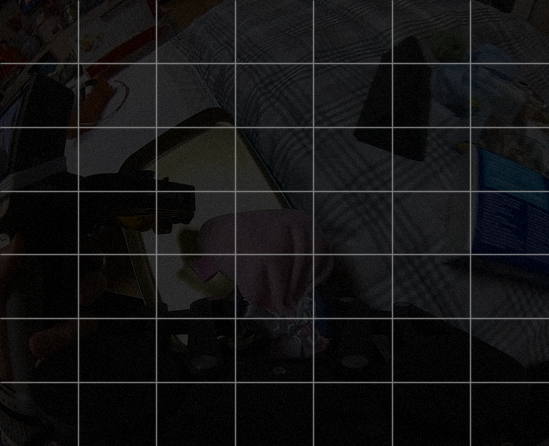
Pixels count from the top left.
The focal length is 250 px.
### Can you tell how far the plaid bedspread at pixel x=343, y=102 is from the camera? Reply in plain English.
The camera depth at the plaid bedspread at pixel x=343, y=102 is 26.3 centimeters.

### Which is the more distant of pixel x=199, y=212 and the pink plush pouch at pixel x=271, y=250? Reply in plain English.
When pixel x=199, y=212 and the pink plush pouch at pixel x=271, y=250 are compared by camera distance, the farther is pixel x=199, y=212.

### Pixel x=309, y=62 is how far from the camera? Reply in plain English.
Looking through the camera, pixel x=309, y=62 is about 29.3 centimeters away.

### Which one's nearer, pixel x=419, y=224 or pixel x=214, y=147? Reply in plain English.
Between pixel x=419, y=224 and pixel x=214, y=147, the one that comes first in depth is pixel x=419, y=224.

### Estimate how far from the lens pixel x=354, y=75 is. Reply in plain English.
The distance from the camera to pixel x=354, y=75 is 27.6 centimeters.

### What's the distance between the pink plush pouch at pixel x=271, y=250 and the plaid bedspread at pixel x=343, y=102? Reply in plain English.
Going straight from the pink plush pouch at pixel x=271, y=250 to the plaid bedspread at pixel x=343, y=102 covers 22.0 centimeters.

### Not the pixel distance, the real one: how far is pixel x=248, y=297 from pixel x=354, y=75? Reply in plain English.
distance from pixel x=248, y=297 to pixel x=354, y=75 is roughly 29.7 centimeters

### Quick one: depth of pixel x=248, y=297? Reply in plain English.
Measured from the camera, pixel x=248, y=297 is 11.5 centimeters away.

